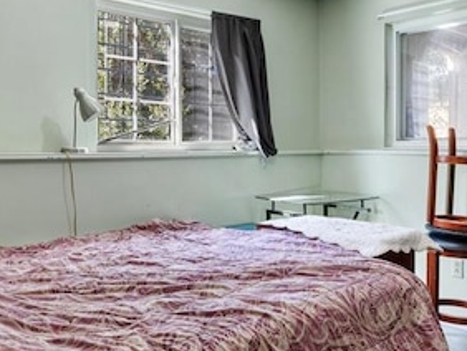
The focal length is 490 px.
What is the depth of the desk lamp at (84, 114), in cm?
268.6
